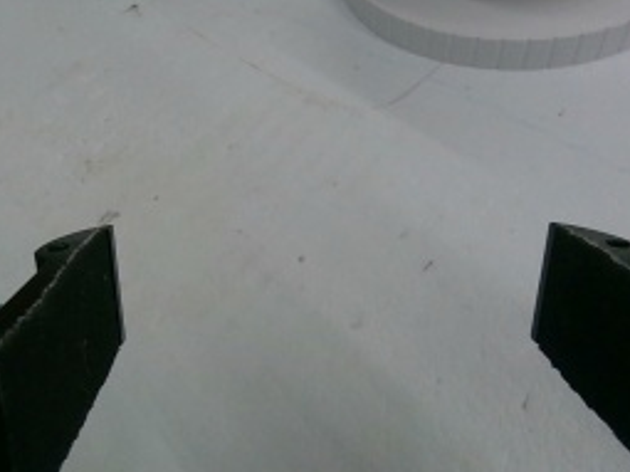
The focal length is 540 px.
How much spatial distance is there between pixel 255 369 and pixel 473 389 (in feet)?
0.218

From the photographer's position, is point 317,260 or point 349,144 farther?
point 349,144

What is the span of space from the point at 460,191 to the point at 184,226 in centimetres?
10.5

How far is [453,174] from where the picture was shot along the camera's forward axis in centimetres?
20.9

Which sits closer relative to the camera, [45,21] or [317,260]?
[317,260]

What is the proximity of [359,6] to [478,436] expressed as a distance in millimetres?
196

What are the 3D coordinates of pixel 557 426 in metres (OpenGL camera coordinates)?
(0.068, -0.054, -0.157)

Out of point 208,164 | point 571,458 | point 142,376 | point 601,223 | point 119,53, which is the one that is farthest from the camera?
point 119,53

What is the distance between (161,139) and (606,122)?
18.0 cm

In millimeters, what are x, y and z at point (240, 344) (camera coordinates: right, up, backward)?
(-25, -36, -176)

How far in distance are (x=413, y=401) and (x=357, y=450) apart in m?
0.023

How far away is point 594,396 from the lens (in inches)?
3.64

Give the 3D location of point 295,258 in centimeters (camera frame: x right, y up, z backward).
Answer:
(-0.8, -0.8, -19.4)

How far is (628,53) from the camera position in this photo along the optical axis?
0.770 feet

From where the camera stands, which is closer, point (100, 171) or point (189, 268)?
point (189, 268)

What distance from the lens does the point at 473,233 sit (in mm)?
194

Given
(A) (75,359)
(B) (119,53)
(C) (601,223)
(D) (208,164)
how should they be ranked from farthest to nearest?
(B) (119,53)
(D) (208,164)
(C) (601,223)
(A) (75,359)

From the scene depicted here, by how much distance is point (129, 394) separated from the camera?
16.9cm

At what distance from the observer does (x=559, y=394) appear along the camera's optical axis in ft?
0.532

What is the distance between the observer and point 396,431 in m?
0.160

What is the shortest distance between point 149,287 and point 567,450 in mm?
140

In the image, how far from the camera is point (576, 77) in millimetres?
230

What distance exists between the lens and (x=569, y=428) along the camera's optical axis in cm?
15.6
